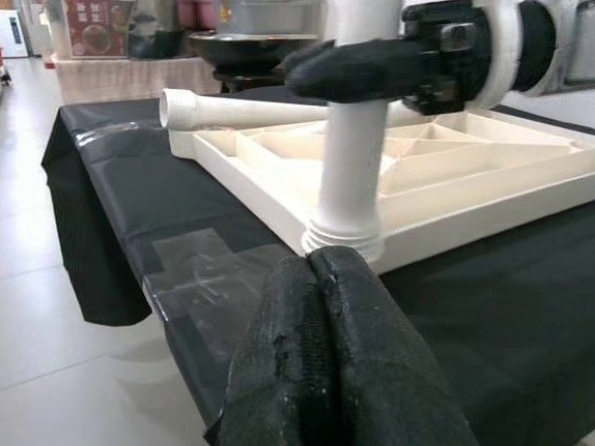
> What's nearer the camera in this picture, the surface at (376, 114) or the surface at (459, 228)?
The surface at (376, 114).
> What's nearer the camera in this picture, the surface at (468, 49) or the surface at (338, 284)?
The surface at (338, 284).
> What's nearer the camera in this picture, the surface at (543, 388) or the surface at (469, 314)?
The surface at (543, 388).
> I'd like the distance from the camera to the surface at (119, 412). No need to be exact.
About 38 inches.
